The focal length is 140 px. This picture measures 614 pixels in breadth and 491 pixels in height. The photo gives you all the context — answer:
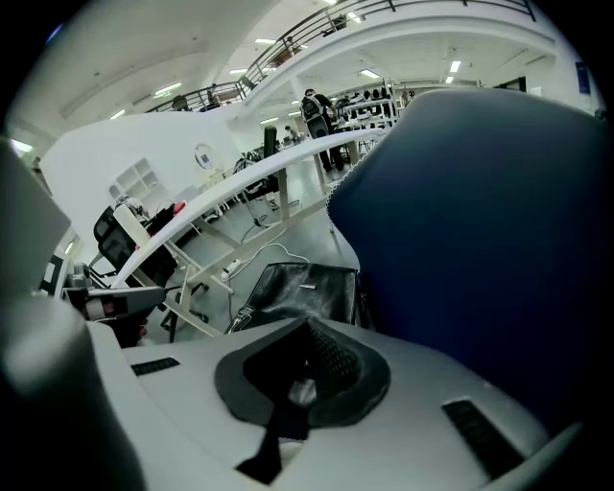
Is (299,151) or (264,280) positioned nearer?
(264,280)

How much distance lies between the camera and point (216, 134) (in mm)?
2554

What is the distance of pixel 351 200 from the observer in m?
0.23

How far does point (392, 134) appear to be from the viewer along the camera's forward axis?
14.2 cm

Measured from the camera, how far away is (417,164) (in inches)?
4.75

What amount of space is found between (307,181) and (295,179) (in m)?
0.43

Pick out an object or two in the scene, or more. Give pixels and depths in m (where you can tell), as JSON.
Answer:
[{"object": "bag", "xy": [299, 289], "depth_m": 0.301}, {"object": "blue chair", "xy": [480, 212]}]

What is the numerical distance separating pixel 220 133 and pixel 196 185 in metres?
1.42

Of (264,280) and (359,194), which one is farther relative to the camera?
(264,280)

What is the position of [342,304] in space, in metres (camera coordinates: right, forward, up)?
(0.064, 0.253, -0.106)

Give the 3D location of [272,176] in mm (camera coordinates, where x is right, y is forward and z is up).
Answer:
(-347, 1334, 690)

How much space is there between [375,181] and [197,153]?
3811 millimetres

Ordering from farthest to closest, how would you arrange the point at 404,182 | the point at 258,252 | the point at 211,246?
the point at 211,246
the point at 258,252
the point at 404,182

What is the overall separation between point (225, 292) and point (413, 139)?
1.39 metres

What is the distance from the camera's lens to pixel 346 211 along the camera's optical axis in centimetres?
25.2

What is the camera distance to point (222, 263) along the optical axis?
0.69 meters

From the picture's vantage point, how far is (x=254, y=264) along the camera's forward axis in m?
1.29

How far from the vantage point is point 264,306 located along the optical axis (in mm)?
283
